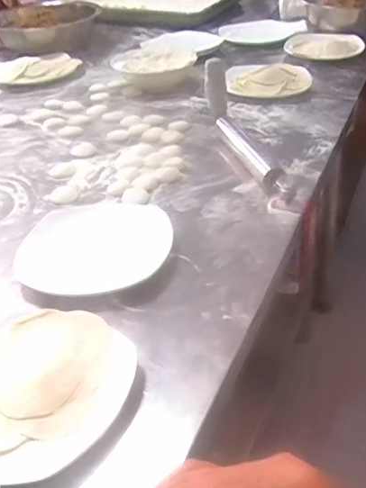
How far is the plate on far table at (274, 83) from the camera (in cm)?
108.6
